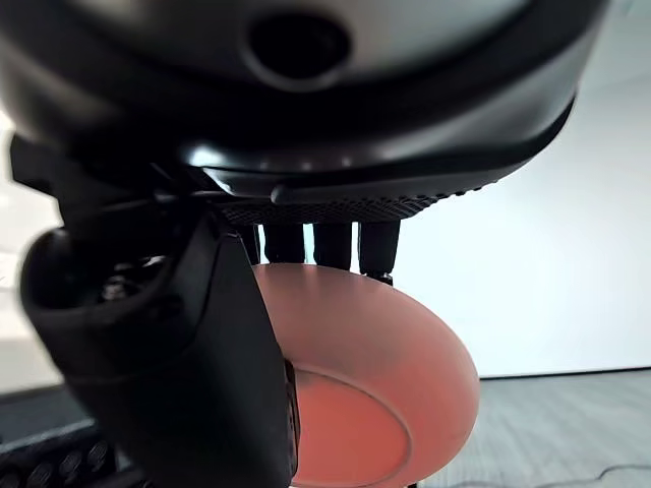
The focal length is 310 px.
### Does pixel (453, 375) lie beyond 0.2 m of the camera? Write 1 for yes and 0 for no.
0

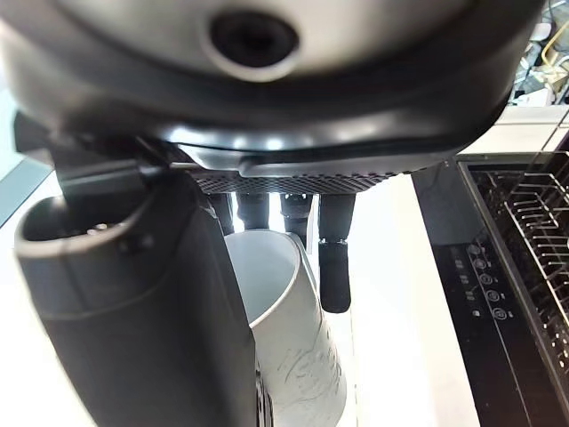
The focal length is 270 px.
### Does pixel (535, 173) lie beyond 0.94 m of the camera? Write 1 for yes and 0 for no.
0

